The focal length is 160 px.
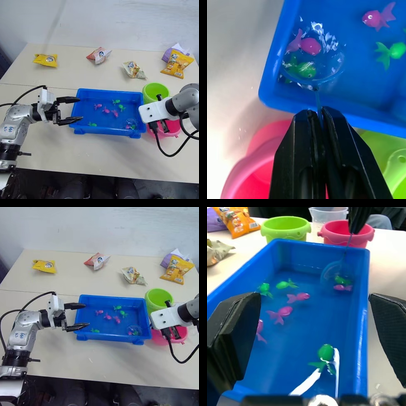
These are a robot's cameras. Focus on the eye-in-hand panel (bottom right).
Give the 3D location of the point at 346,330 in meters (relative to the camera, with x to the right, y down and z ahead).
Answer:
(0.059, 0.035, 0.240)

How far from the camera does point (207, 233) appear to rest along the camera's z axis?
1.980 ft

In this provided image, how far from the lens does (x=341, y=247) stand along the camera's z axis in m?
0.304

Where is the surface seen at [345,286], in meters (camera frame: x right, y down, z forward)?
(0.075, -0.038, 0.314)

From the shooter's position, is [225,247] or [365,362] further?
[225,247]

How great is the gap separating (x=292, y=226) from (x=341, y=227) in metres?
0.126

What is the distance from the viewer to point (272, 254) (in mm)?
325

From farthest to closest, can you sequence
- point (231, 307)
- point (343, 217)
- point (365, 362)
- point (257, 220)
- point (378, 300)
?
point (257, 220) > point (343, 217) > point (365, 362) > point (378, 300) > point (231, 307)

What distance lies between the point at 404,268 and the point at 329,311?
0.277 metres

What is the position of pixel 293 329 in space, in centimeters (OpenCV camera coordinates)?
(-2.0, 3.5, 24.5)

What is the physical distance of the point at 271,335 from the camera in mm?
238

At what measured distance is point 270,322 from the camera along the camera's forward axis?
0.255 m

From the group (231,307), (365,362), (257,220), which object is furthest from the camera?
(257,220)

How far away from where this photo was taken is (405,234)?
1.959ft

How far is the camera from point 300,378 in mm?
189

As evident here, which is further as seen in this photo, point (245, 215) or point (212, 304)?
point (245, 215)

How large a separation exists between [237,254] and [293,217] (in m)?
0.193

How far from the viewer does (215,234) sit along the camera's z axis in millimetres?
593

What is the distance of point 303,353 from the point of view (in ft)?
0.701

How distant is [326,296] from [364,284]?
0.284 ft

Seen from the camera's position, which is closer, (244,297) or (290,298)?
(244,297)

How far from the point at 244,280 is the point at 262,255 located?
64mm

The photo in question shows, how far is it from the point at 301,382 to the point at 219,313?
0.490 ft
